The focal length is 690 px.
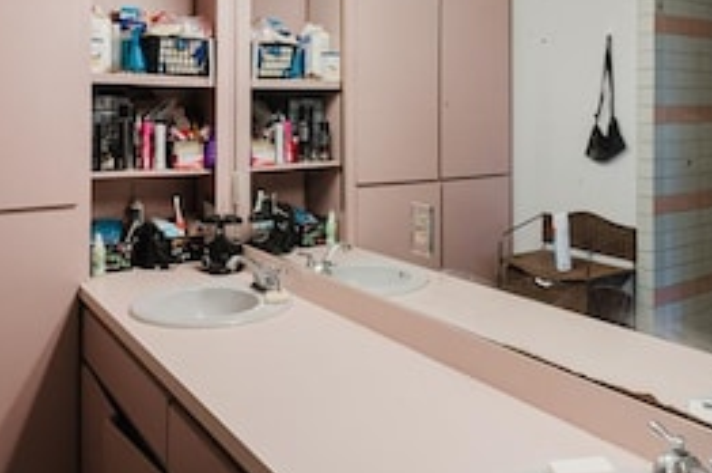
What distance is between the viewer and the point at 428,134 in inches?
75.3

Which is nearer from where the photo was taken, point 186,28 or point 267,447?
point 267,447

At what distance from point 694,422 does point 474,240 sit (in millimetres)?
660

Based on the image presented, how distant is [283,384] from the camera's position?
5.05 feet

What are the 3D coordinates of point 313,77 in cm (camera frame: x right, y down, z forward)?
(-14, -54, 226)

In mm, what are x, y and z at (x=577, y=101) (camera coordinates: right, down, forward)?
(464, -286, 1404)

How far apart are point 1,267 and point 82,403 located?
1.66 feet

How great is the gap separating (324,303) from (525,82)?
0.94m

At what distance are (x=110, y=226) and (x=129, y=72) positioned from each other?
57cm

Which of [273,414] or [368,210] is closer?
[273,414]

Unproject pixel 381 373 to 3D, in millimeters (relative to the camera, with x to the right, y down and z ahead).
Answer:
(61, 283, 1606)

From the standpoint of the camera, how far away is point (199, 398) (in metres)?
1.46

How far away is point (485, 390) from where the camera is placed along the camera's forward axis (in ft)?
4.96

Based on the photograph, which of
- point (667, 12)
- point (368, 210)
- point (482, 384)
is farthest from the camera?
point (368, 210)

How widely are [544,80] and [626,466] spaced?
76 centimetres

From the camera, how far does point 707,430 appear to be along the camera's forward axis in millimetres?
1137

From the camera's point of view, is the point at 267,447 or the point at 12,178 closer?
the point at 267,447

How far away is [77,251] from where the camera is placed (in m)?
2.33

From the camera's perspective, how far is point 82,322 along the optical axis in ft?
7.75

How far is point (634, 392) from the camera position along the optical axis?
125cm

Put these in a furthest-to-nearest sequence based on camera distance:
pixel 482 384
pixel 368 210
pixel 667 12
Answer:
pixel 368 210 → pixel 482 384 → pixel 667 12

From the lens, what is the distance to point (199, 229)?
256 centimetres

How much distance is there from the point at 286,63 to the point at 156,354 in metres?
1.09
